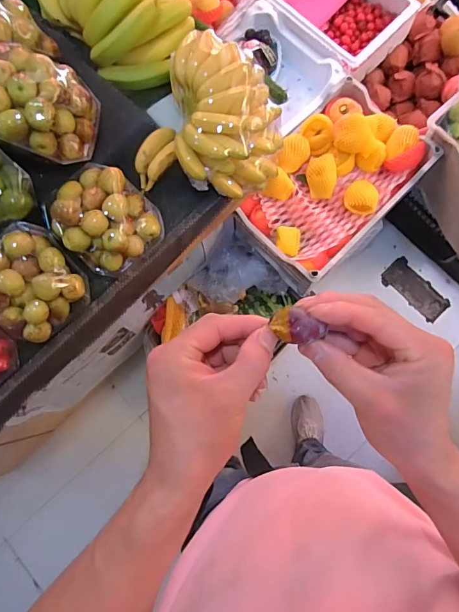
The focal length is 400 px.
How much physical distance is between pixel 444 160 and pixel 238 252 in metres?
0.649

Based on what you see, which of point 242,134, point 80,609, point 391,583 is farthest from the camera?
point 242,134

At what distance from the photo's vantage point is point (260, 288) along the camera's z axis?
1.334 meters

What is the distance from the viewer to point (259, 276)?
1.310 meters

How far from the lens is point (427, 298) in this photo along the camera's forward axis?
5.108ft

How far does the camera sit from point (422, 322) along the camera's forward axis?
5.033 feet

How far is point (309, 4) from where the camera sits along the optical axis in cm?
128.5

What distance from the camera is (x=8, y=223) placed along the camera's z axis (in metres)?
0.589

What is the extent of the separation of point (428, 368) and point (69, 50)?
29.37 inches

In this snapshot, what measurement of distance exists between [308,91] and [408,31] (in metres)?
0.370

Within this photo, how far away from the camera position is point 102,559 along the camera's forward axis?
0.268m

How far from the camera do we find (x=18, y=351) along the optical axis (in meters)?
0.634

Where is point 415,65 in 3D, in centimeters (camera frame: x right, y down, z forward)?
(63.2, -81.8, 133.8)

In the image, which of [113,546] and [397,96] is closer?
[113,546]

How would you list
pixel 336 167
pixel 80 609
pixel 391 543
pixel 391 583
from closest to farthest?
1. pixel 80 609
2. pixel 391 583
3. pixel 391 543
4. pixel 336 167

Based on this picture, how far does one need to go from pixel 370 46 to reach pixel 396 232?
2.162ft

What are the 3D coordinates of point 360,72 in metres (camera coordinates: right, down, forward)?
(0.407, -0.724, 1.225)

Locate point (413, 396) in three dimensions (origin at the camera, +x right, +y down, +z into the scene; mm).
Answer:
(115, 56, 254)

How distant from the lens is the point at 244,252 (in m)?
1.294

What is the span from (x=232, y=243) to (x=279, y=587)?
1080 mm

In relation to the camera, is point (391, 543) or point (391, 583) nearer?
point (391, 583)

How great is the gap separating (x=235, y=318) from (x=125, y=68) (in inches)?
24.96

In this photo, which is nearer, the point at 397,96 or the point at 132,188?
the point at 132,188
